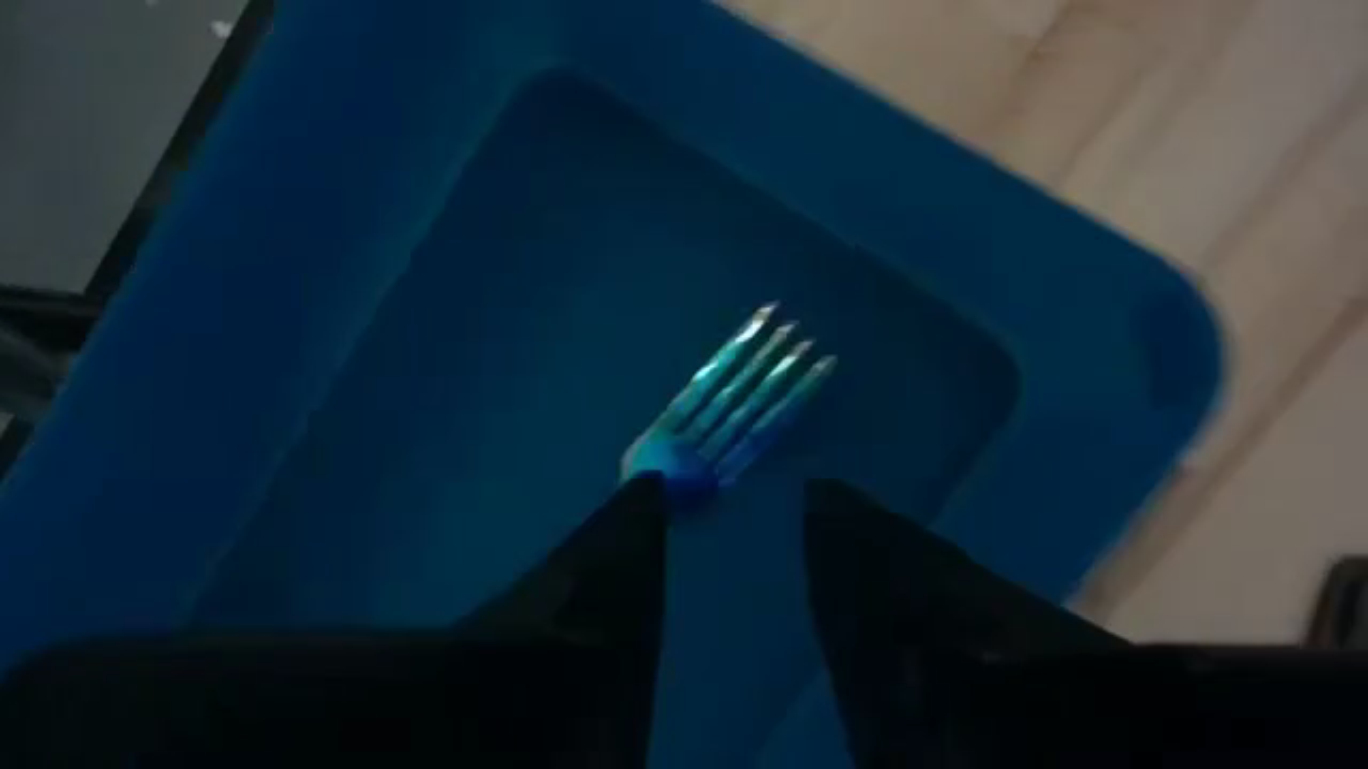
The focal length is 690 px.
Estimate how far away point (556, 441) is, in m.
0.196
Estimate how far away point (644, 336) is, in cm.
19.2
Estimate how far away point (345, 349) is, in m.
0.207
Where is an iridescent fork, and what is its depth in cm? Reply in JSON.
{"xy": [729, 415], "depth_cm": 18.3}
